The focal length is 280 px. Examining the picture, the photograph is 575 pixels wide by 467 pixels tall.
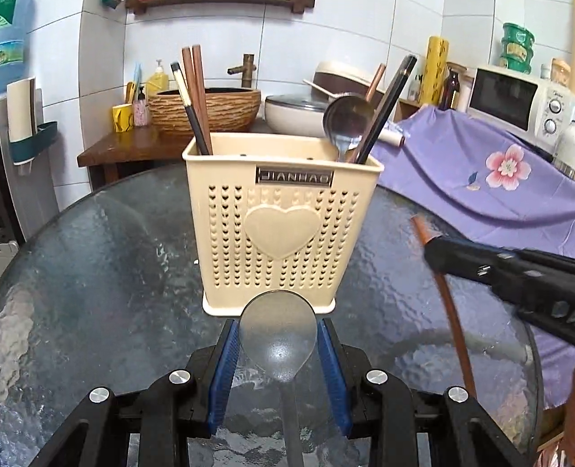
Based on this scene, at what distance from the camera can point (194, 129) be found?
20.2cm

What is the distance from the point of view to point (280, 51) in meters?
1.004

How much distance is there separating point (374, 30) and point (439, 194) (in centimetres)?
87.6

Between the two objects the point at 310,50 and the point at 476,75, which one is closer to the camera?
the point at 476,75

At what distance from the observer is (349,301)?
0.957 ft

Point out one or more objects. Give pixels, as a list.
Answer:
- glass bench [69, 311]

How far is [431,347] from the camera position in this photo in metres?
0.246

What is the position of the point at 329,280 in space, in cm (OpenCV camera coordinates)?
(3.9, 4.3, 24.9)

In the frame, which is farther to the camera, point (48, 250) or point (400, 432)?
point (48, 250)

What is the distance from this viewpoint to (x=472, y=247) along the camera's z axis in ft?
0.386

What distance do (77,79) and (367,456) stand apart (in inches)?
41.19

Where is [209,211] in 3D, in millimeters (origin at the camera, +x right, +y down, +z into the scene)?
(-55, -16, 190)

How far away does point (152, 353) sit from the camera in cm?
20.5

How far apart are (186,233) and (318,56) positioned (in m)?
1.077

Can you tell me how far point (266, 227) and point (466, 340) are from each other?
0.265m

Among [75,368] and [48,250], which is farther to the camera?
[48,250]

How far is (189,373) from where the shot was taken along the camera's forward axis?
0.247 feet

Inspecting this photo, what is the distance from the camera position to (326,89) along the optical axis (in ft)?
3.094
